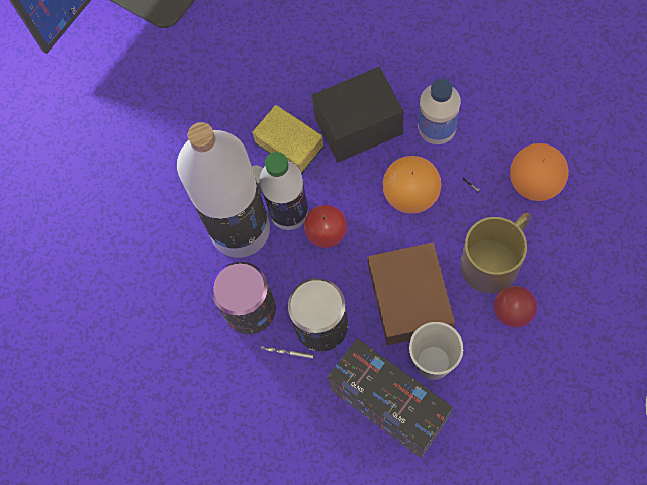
In this photo, does the ball at (515,306) lie less than 2 m from the point the shot was taken from? Return a boolean. -> true
In this photo, does the mug at (493,253) lie less than 0.74 m from the point the shot was taken from? Return a boolean. -> false
In this photo, does pixel (526,357) lie less than 3 m from the point the shot was taken from? Return a boolean. -> true
In this photo, does the can at (244,297) lie less than 0.68 m from the point the shot was taken from? Return a boolean. -> false
